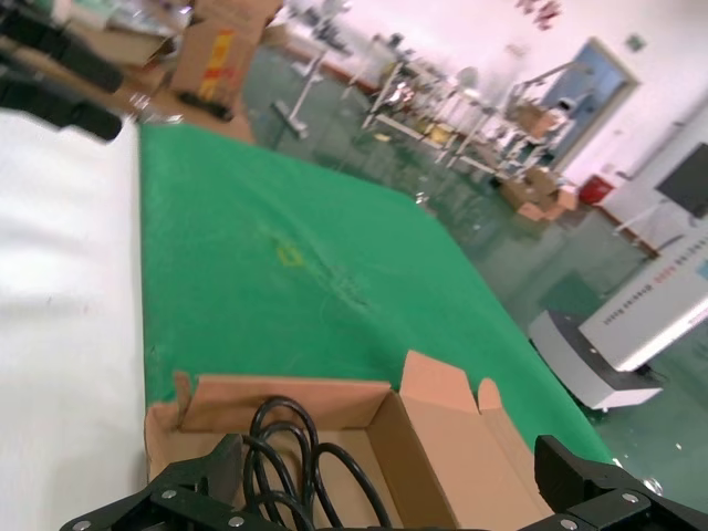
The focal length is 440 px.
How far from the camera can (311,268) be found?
1.816 feet

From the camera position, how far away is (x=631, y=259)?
5229mm

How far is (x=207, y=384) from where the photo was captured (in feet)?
0.967

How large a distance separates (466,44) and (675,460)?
405.4 centimetres

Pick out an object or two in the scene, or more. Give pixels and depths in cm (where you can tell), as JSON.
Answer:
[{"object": "box floor", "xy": [376, 466], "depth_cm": 38.0}, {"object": "cable", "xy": [290, 454]}]

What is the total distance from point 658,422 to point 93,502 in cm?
309.4

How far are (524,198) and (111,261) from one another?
15.930 feet

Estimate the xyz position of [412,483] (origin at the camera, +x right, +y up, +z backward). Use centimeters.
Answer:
(4.6, -17.7, -35.3)

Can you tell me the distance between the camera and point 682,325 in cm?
193.8

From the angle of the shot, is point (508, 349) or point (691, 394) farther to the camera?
point (691, 394)

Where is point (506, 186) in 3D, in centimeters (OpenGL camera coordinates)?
(171.4, 93.8, -495.4)

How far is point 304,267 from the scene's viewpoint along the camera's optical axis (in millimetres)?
549

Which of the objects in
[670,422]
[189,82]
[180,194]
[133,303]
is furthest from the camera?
[670,422]

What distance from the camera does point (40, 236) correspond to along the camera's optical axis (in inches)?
15.26

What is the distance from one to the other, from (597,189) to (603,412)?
4784 mm

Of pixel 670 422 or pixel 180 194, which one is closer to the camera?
pixel 180 194

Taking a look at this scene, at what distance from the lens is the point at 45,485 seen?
25.6cm

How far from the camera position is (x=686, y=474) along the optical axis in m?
2.268
